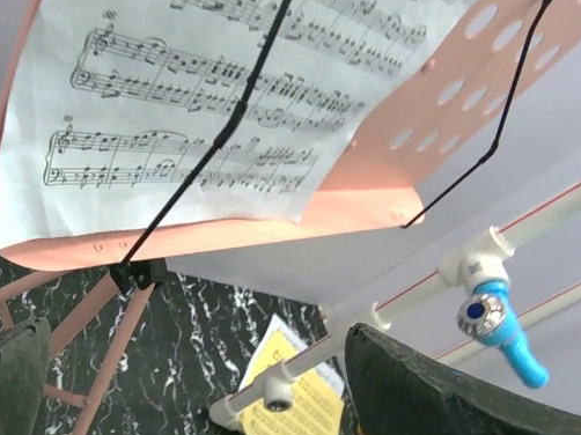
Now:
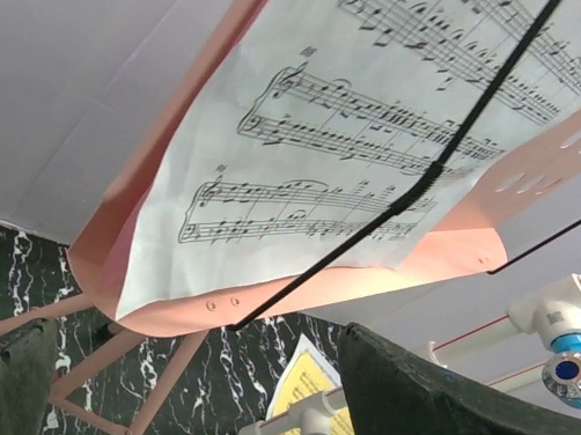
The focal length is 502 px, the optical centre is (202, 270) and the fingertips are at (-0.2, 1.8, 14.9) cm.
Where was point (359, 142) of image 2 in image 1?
[200, 95]
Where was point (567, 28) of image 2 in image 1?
out of view
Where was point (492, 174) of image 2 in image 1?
[369, 128]
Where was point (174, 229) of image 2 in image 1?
[37, 172]
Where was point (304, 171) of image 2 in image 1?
[155, 122]
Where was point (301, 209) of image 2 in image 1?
[168, 159]
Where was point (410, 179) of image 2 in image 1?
[272, 131]
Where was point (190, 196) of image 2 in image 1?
[45, 142]
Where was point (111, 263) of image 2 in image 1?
out of view
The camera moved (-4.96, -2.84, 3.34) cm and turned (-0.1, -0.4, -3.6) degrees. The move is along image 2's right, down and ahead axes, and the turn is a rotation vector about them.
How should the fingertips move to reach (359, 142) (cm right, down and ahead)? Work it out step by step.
In image 1: (200, 95)
Lens distortion: small
With the camera's turn undone = (200, 95) rotated by (0.1, 0.4, 3.6) degrees = (215, 94)
Disparity in x = 215 - 359 = -144 px
Pixels from centre = 215 - 202 = 13 px
Depth = (focal length * move right - pixels from centre * move ahead) / disparity = (502 * (-4.96) - 13 * 3.34) / (-144) = (-2489.92 - 43.42) / (-144) = -2533.34 / (-144) = 17.6 cm
Right of the camera = (x - centre x) * depth / focal length = (359 - 202) * 17.6 / 502 = 5.5 cm
Down from the camera = (y - centre y) * depth / focal length = (142 - 270) * 17.6 / 502 = -4.5 cm
From the fingertips = (right, down, depth) - fingertips = (5.5, -4.5, 17.6) - (-0.2, 1.8, 14.9) = (5.7, -6.3, 2.7) cm
Between the fingers? no
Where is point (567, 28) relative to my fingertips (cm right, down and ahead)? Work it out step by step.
In image 1: out of view, so can't triangulate
Estimated depth ≈ 17.0 cm
Right of the camera ≈ 12.6 cm
Down from the camera ≈ -8.4 cm
From the fingertips = (right, down, depth) - fingertips = (12.6, -8.4, 17.0) - (-0.2, 1.8, 14.9) = (12.8, -10.2, 2.1) cm
Between the fingers? no
